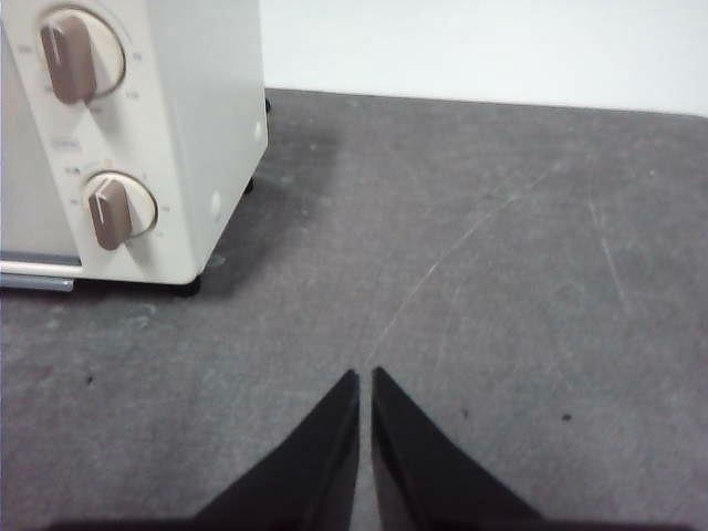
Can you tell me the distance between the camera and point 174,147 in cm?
24.1

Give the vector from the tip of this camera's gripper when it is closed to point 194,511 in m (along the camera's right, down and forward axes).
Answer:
(-0.072, 0.074, 0.087)

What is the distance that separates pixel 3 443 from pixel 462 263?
29.1cm

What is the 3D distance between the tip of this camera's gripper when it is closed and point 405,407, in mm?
26

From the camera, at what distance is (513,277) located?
1.179 feet

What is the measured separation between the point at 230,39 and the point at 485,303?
23.5 cm

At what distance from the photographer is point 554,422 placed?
0.258 m

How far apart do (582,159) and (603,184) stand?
58 millimetres

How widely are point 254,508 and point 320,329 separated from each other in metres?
0.237

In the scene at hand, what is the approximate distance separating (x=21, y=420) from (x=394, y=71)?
0.585 meters

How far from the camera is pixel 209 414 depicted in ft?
0.821

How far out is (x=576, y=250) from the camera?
0.394 meters

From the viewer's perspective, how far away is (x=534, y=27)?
0.633 m

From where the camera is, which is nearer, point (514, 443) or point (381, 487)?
point (381, 487)

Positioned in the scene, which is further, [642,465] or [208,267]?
[208,267]

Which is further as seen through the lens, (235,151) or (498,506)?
(235,151)

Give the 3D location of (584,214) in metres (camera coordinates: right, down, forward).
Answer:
(0.196, -0.044, 0.443)

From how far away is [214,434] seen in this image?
0.241 metres

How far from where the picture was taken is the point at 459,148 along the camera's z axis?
550 millimetres

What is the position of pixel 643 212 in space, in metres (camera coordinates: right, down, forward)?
(0.252, -0.046, 0.451)

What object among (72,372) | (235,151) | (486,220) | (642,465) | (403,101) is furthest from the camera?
(403,101)

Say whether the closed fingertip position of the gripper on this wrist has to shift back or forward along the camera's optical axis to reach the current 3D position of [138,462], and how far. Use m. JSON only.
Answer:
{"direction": "forward", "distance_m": 0.104}

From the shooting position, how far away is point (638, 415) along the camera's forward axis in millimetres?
265

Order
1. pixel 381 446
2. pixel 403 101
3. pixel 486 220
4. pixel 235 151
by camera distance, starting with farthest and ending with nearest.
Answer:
pixel 403 101 → pixel 486 220 → pixel 235 151 → pixel 381 446

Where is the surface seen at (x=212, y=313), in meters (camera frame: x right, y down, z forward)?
(-0.093, 0.031, 0.311)

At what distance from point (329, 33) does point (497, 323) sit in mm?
491

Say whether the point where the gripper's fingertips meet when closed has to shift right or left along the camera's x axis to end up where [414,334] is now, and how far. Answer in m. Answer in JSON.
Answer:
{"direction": "right", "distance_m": 0.031}
